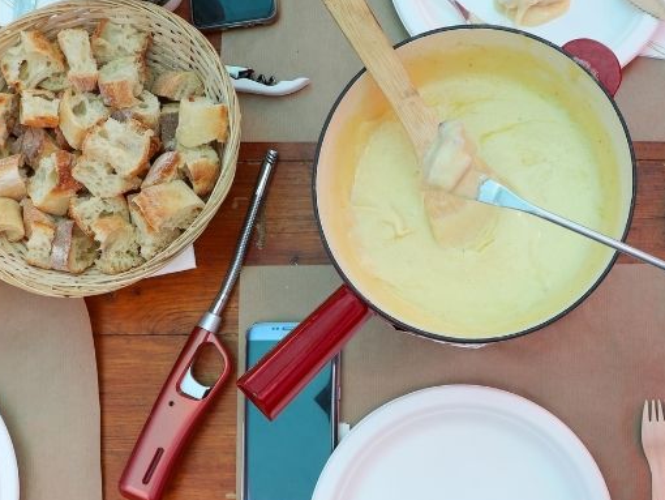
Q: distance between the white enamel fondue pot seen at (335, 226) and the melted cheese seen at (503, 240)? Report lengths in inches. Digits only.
4.7
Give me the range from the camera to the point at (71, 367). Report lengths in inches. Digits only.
31.3
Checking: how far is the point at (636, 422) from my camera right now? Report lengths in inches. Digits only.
31.1
